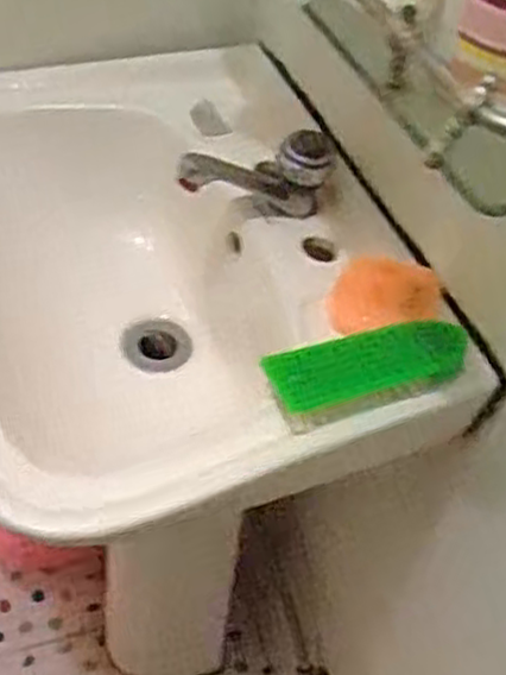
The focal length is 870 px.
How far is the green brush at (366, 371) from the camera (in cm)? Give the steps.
Edges: (270, 390), (468, 343)
Physical size across the line of sight ~ 13.5 cm
Size in pixels = sqrt((468 - 270)**2 + (390 - 343)**2) = 204 px
Distance = focal length * physical size / size in pixels = 870 * 13.5 / 204 = 57.6 cm
